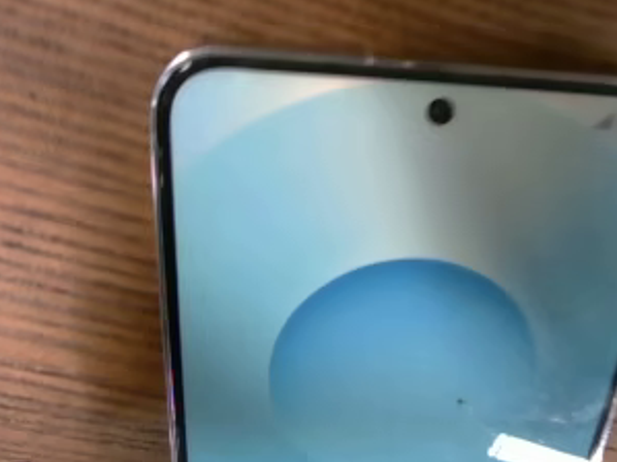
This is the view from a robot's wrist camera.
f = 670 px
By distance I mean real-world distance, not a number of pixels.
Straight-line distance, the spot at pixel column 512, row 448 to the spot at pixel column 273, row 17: 0.077 m.
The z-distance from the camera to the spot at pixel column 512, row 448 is 0.107 m.
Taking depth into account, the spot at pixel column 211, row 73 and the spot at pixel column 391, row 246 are 0.032 m apart.
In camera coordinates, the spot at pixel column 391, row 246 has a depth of 0.092 m.
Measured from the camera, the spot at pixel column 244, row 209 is 0.089 m away.
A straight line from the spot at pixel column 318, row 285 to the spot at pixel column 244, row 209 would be 0.015 m long.
